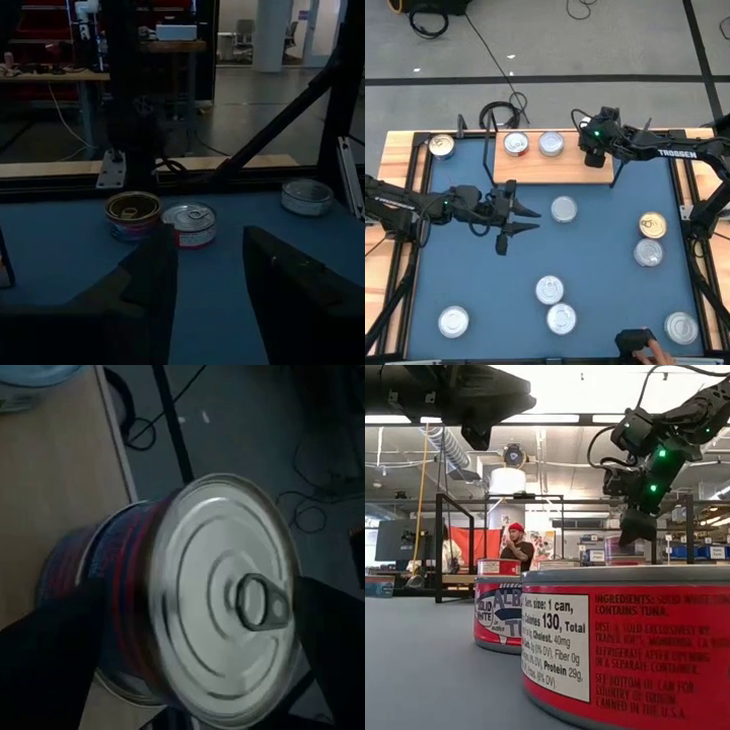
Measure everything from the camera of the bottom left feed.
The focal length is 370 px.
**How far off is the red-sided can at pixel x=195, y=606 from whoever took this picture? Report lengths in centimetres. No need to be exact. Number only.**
11

